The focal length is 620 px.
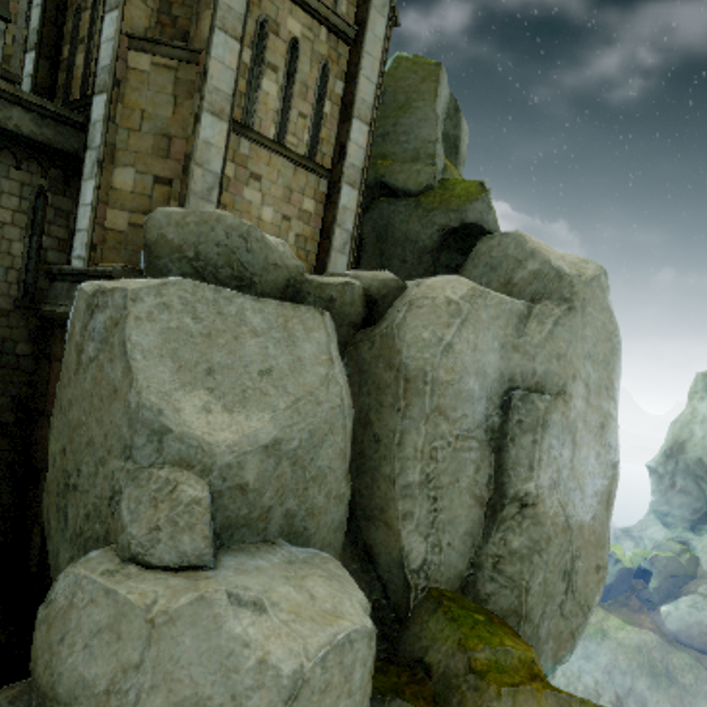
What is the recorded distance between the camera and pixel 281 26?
1547 cm

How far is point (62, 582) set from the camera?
8.92m

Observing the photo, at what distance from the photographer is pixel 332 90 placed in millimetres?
16743

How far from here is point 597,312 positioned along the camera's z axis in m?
16.1

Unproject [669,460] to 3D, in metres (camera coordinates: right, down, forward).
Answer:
(30.40, 10.30, 56.65)

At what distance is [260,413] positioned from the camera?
34.3 feet

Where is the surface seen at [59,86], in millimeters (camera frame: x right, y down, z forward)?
(-7207, -6490, 16820)

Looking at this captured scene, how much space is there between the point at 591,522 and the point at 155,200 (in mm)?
12751

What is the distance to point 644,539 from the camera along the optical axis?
171ft

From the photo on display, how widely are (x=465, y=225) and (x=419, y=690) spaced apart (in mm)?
13258

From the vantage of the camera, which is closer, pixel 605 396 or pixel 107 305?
pixel 107 305

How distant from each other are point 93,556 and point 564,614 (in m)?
10.8

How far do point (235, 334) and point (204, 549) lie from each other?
12.8 ft

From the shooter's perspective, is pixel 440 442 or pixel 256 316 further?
pixel 440 442

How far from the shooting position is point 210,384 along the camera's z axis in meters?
10.5

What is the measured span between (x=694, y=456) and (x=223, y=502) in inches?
2200

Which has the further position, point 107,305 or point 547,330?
point 547,330

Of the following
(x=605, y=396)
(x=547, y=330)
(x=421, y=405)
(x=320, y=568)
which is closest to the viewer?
(x=320, y=568)

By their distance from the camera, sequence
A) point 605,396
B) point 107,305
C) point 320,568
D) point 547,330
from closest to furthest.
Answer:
point 320,568 → point 107,305 → point 547,330 → point 605,396

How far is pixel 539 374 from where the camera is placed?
14.2 m

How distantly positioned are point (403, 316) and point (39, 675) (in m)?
8.55

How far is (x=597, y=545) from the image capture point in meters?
15.4

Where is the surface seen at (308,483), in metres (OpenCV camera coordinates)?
(-0.76, 2.33, 10.87)
